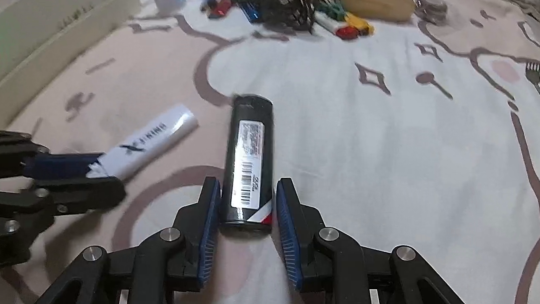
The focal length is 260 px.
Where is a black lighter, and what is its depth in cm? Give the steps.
Position in the image: (247, 172)
Edge pixels: (226, 160), (272, 163)
Size in the image = sqrt((272 - 226)**2 + (163 - 160)**2) = 46 px
Real size ~ 2.3 cm
Depth = focal length * real size / size in the image = 260 * 2.3 / 46 = 13.0 cm
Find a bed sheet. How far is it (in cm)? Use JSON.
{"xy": [418, 136], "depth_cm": 13.8}
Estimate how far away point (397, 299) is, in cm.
5.1
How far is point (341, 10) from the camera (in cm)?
23.7
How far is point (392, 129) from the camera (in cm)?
14.4
